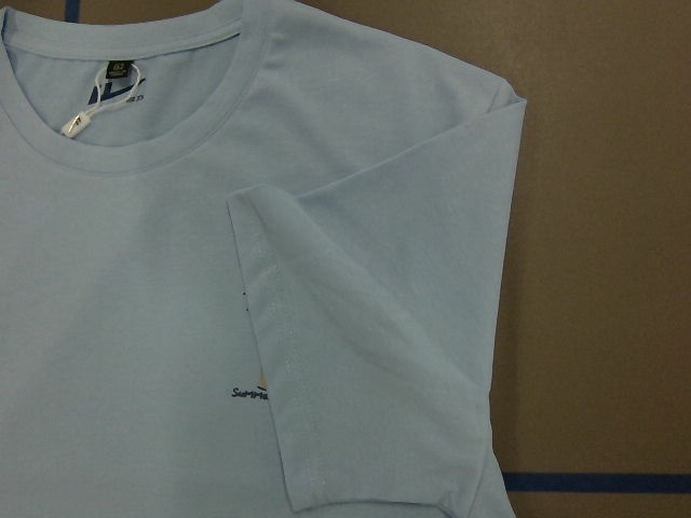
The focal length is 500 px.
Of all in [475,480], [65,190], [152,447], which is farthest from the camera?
[65,190]

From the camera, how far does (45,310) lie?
300mm

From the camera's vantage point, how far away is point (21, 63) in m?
0.322

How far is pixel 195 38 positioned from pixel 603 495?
352mm

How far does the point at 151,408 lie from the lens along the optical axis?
0.287 metres

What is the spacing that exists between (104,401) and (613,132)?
0.330 metres

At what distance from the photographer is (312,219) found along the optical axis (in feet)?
0.957

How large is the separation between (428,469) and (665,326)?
5.85 inches

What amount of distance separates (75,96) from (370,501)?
0.302 meters

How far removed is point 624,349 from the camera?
26.8cm

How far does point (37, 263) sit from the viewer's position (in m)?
0.305

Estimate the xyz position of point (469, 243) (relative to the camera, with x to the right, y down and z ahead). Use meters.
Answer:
(0.069, -0.008, 0.282)

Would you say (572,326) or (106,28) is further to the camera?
(106,28)

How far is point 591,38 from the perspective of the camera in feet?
0.946

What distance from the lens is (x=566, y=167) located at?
0.923 feet

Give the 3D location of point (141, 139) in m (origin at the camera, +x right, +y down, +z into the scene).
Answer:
(-0.127, -0.073, 0.309)

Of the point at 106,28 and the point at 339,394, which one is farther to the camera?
the point at 106,28

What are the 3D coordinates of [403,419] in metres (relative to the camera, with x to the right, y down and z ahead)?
(0.031, 0.088, 0.272)

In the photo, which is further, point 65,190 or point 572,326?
point 65,190

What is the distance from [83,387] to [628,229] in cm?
32.3

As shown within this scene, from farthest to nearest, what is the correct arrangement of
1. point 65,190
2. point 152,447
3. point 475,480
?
point 65,190 → point 152,447 → point 475,480

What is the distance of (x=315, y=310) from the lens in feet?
0.933

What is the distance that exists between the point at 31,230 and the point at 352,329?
0.208 meters
